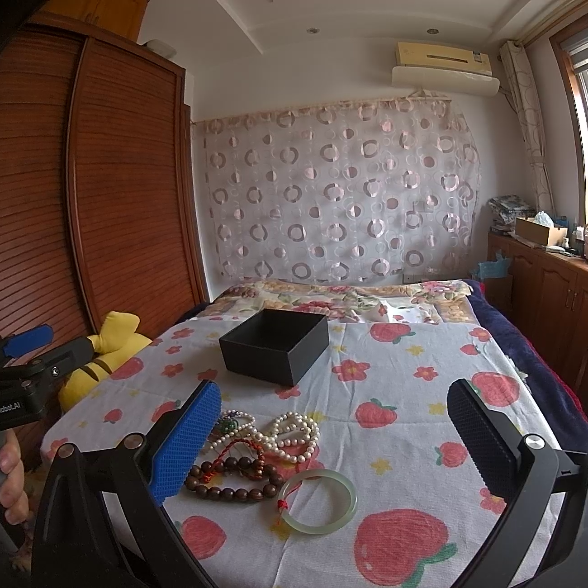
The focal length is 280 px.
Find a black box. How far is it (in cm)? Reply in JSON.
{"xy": [268, 338], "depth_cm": 49.8}
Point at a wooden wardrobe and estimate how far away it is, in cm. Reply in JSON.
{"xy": [120, 253], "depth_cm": 84.8}
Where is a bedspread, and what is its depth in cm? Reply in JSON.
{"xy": [376, 388], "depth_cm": 35.8}
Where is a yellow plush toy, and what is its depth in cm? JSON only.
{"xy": [118, 342], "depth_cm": 63.6}
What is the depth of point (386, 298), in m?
1.400
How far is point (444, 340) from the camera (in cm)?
45.8
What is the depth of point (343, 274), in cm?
229.5
